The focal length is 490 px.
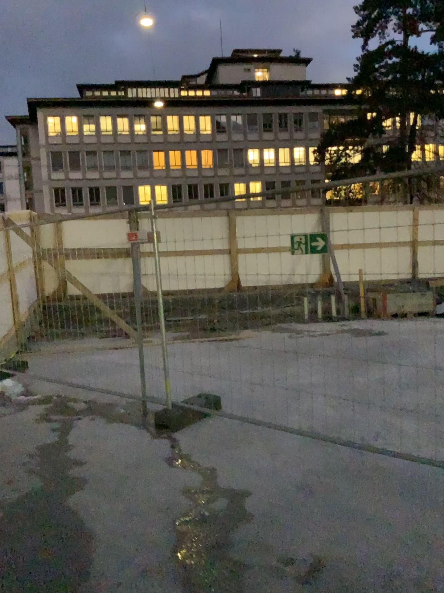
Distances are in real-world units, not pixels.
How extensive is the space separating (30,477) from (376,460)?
2.42 m

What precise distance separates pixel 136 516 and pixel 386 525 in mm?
1402

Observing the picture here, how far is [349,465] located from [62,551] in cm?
192

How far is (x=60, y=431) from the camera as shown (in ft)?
13.9

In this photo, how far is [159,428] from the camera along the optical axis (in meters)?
4.19

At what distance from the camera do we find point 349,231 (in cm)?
324

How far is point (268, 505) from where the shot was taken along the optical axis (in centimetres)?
291

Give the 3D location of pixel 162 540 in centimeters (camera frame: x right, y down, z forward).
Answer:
(-32, 133, 261)

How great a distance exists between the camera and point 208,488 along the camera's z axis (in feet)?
10.3

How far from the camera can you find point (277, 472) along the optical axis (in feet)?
10.9

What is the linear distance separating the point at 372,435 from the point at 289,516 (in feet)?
3.91

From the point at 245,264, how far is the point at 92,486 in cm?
192

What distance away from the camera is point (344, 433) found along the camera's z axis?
381 cm

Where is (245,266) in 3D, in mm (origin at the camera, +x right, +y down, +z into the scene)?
(189, -185, 3848)

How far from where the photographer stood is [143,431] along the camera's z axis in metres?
4.18

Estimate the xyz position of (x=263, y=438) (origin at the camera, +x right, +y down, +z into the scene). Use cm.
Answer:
(34, 118, 392)

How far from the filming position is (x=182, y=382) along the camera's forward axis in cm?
452
